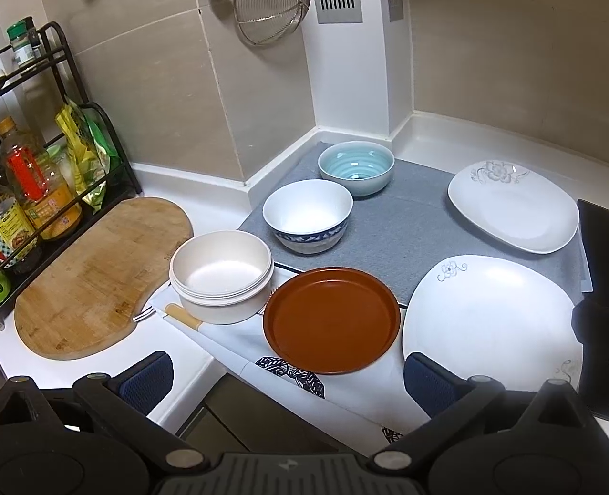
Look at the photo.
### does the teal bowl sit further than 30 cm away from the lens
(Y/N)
Y

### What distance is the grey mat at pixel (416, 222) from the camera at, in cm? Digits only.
49.8

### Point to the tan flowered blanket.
no tan flowered blanket in this image

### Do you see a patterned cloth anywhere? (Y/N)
Y

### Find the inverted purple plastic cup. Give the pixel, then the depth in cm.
no inverted purple plastic cup in view

